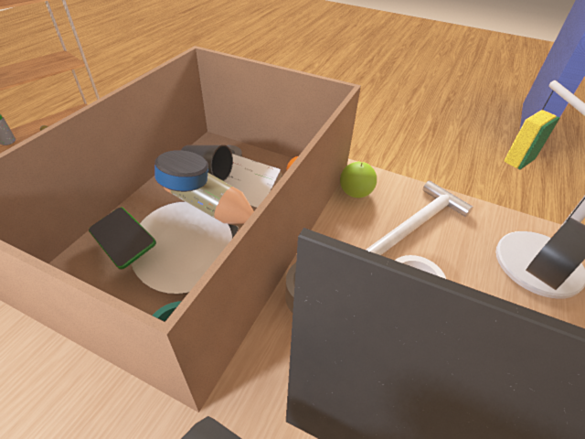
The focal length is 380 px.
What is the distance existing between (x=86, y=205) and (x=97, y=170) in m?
0.07

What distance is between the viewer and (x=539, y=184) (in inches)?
88.12

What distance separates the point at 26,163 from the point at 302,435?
0.57 m

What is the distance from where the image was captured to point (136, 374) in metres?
0.54

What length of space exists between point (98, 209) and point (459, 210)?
2.449 feet

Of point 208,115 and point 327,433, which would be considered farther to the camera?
point 208,115

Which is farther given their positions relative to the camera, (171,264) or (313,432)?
(171,264)

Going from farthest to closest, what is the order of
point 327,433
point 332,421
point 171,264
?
point 171,264
point 327,433
point 332,421

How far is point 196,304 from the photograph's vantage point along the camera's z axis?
1.311 feet

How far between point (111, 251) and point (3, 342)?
0.20m

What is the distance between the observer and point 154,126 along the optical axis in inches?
32.04

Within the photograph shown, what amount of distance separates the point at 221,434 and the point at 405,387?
15.5cm

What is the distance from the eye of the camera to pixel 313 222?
0.77m

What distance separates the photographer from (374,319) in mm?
234

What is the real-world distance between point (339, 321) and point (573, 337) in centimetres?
12.7

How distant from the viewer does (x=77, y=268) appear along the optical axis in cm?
67.7

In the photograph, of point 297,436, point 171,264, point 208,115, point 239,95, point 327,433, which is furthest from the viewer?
point 208,115

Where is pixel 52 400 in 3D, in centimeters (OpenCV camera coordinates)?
(-33.3, 25.1, 52.2)

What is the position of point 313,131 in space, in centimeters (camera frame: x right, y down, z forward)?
(4.7, -20.1, 85.8)

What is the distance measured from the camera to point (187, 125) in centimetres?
92.1

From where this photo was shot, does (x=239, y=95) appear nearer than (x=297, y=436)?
No

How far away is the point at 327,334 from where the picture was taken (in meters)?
0.27

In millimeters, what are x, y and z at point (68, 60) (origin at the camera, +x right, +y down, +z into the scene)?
(-1094, -773, 1833)
